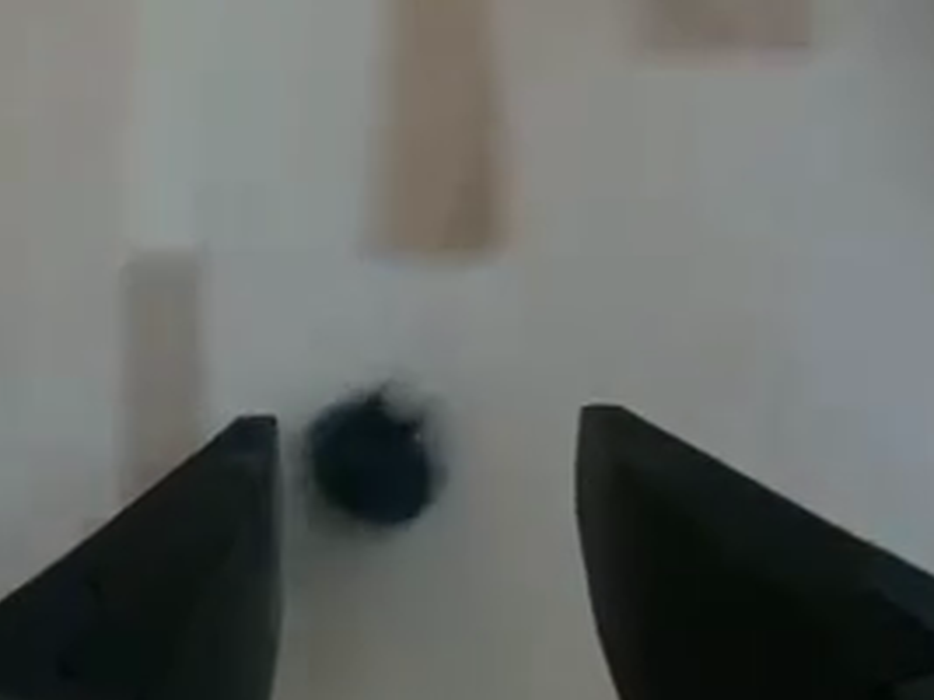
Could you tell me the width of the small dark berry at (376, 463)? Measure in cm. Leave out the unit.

1.5

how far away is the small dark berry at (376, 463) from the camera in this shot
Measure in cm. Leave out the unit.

12.4

